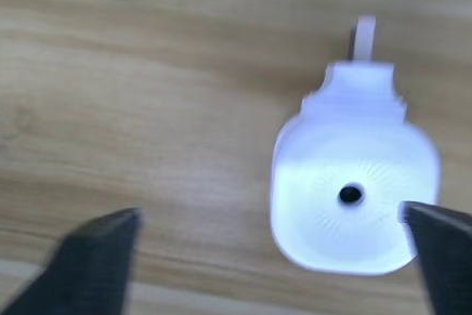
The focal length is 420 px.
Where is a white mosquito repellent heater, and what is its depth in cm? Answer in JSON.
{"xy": [351, 159], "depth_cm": 13.2}
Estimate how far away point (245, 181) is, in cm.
18.8
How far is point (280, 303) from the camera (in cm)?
20.1
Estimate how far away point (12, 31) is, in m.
0.177
